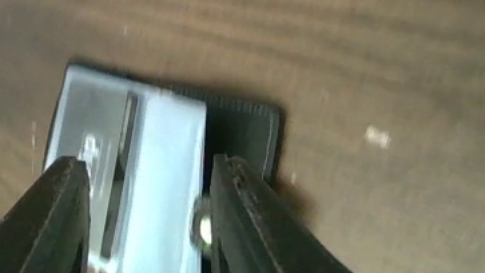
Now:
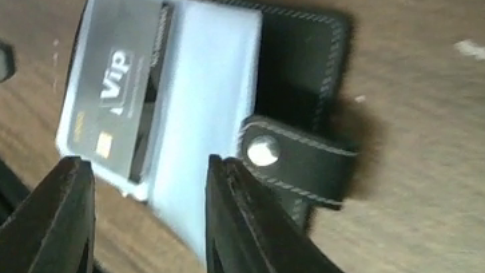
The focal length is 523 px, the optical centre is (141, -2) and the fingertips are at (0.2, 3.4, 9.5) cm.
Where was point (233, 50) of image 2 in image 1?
[185, 137]
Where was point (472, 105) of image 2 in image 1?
[378, 184]
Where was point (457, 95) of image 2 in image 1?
[367, 176]
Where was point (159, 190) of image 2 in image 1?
[127, 265]
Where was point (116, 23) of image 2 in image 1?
[88, 110]
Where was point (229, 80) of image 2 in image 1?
[183, 164]
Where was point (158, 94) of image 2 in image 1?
[125, 175]
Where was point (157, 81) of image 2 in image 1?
[124, 164]
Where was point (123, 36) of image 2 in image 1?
[94, 122]
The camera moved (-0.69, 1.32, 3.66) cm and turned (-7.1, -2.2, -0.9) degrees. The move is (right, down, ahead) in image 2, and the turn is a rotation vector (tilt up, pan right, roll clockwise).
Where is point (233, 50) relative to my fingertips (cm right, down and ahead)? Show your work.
In image 1: (185, 137)
Lens distortion: small
With the camera's turn undone = (185, 137) rotated by (7.1, 2.2, 0.9) degrees = (202, 71)
Parallax in x = 202 − 233 = -31 px
Pixels from centre = 202 − 141 = 61 px
Depth = (focal length × move right − pixels from centre × move ahead) / parallax = (523 × (-0.69) − 61 × 3.66) / (-31) = (-360.87 − 223.26) / (-31) = -584.13 / (-31) = 18.8 cm
Right of the camera = (x − centre x) × depth / focal length = (233 − 141) × 18.8 / 523 = 3.3 cm
Down from the camera = (y − centre y) × depth / focal length = (50 − (-2)) × 18.8 / 523 = 1.9 cm
Offset = (right, down, depth) − fingertips = (3.3, 1.9, 18.8) − (0.2, 3.4, 9.5) = (3.1, -1.5, 9.3) cm
Between the fingers? no
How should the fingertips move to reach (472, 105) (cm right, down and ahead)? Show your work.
In image 1: (378, 184)
Lens distortion: small
With the camera's turn undone = (378, 184) rotated by (7.1, 2.2, 0.9) degrees = (391, 120)
Parallax in x = 391 − 472 = -81 px
Pixels from centre = 391 − 141 = 250 px
Depth = (focal length × move right − pixels from centre × move ahead) / parallax = (523 × (-0.69) − 250 × 3.66) / (-81) = (-360.87 − 915) / (-81) = -1275.87 / (-81) = 15.8 cm
Right of the camera = (x − centre x) × depth / focal length = (472 − 141) × 15.8 / 523 = 10.0 cm
Down from the camera = (y − centre y) × depth / focal length = (105 − (-2)) × 15.8 / 523 = 3.2 cm
Offset = (right, down, depth) − fingertips = (10.0, 3.2, 15.8) − (0.2, 3.4, 9.5) = (9.8, -0.2, 6.3) cm
Between the fingers? no
